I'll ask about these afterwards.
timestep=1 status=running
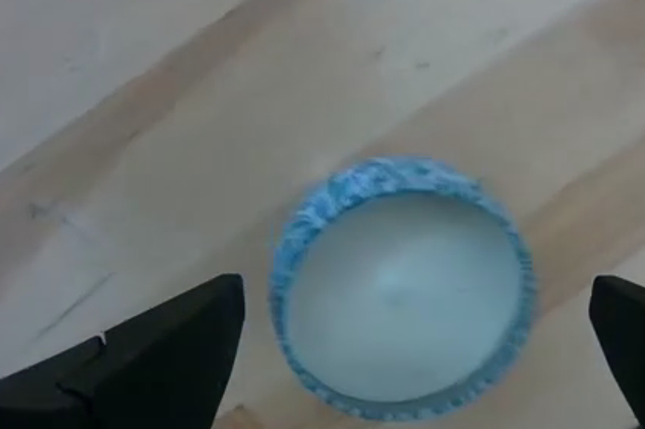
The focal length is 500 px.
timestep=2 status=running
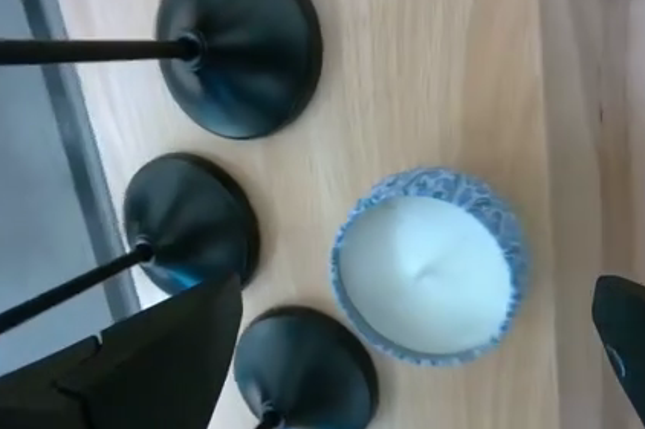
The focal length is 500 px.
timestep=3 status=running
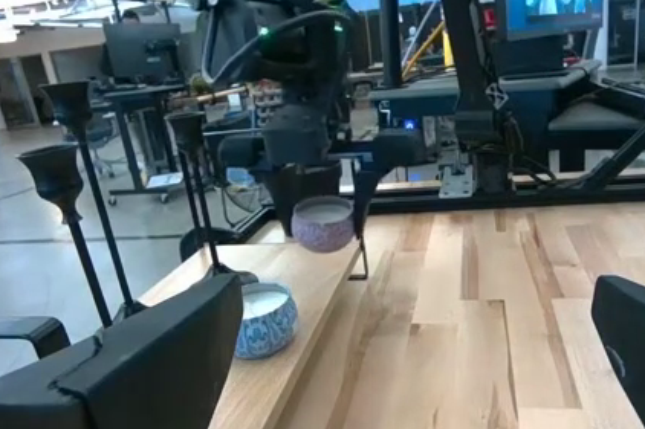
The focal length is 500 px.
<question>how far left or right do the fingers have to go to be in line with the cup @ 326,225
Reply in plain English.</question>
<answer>The left/right displacement of the cup @ 326,225 relative to the tool tip is 56 mm left.</answer>
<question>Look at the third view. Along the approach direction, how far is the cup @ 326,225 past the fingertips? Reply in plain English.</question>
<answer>The axial distance from the jaws to the cup @ 326,225 is 323 mm.</answer>
